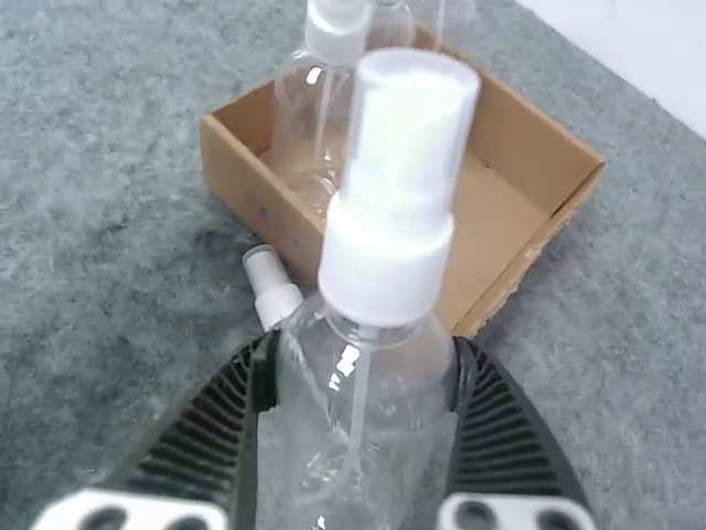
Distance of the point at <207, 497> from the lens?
8cm

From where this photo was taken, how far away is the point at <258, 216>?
26cm

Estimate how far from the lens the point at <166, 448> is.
9cm

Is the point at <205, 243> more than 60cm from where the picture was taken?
no

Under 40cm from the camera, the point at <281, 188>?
yes

